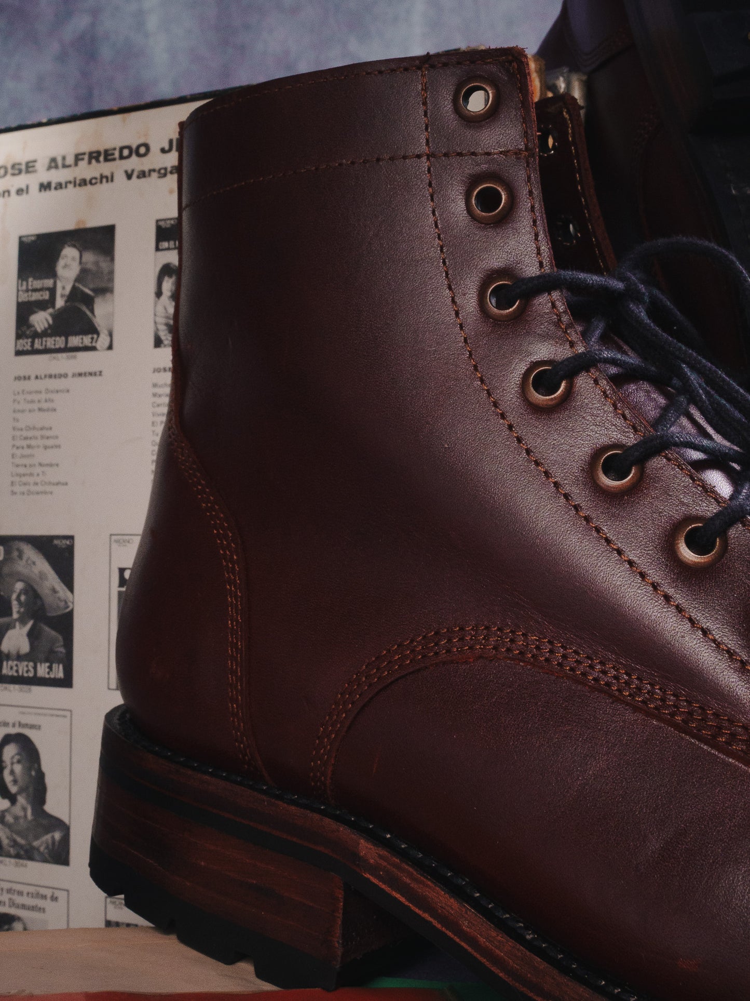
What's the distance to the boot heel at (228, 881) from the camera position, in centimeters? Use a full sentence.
The boot heel at (228, 881) is at a depth of 29.4 centimeters.
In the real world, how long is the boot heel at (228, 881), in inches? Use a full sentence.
The longest measurement of the boot heel at (228, 881) is around 3.2 inches.
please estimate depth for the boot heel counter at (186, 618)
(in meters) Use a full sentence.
From the viewpoint of this photo, the boot heel counter at (186, 618) is 0.308 meters away.
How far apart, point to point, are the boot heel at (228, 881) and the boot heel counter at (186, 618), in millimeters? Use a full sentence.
Between the boot heel at (228, 881) and the boot heel counter at (186, 618), the distance is 66 millimeters.
